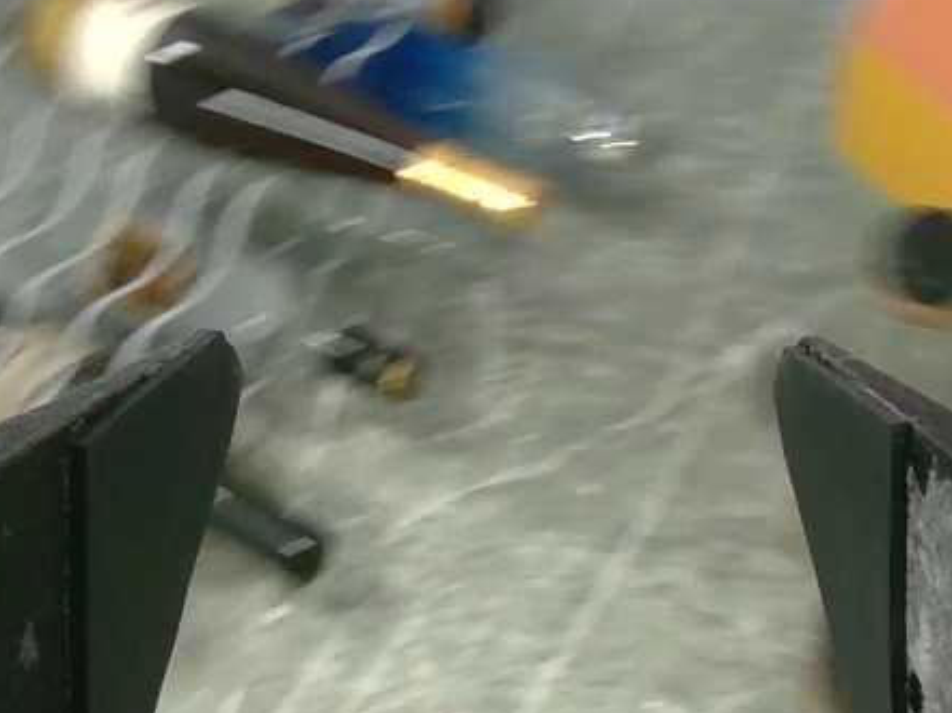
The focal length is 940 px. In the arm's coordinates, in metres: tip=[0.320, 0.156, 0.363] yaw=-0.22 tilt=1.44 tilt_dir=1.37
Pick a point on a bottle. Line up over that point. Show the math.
Bottle: at (126, 52)
Spot straight below the gripper: (666, 670)
Error right in the image ≈ -0.248 m
Error up in the image ≈ 0.276 m
Image right, in the arm's axes = (cos(yaw), sin(yaw)) = (cos(-0.22), sin(-0.22)) = (0.976, -0.218)
Image up, in the arm's axes = (-sin(yaw), cos(yaw)) = (0.218, 0.976)
Move = error right × image right + error up × image up = -0.248 × (0.976, -0.218) + 0.276 × (0.218, 0.976) = (-0.182, 0.323) m
Target = tip + move = (0.320, 0.156) + (-0.182, 0.323) = (0.138, 0.479) m
Distance to move = √((-0.182)² + 0.323²) = 0.371 m
Lined up before the move (within 0.02 m)? 0.371 ≥ 0.02, so no
